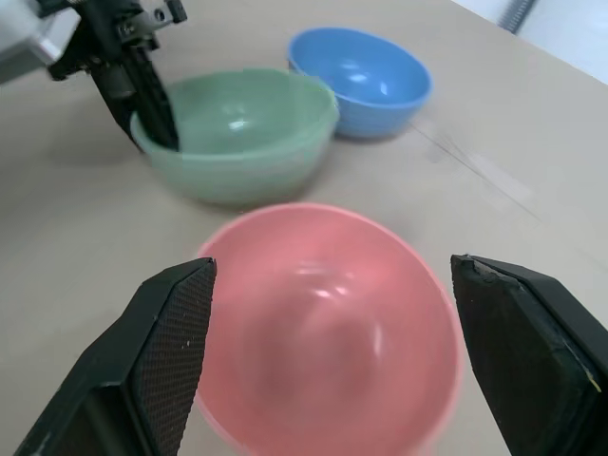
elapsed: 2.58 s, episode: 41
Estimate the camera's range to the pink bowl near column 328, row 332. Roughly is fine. 9 inches
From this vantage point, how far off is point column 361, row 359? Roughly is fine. 8 inches
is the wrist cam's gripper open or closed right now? open
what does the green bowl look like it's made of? It looks like smooth, glossy plastic.
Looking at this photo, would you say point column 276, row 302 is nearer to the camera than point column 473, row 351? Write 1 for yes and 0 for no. 0
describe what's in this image A gripper's two black fingers are on either side of a pink bowl on a beige surface, with a green bowl held by another black gripper and a blue bowl behind it.
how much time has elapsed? 2.58 s
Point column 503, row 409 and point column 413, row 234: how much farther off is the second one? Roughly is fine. 9 inches
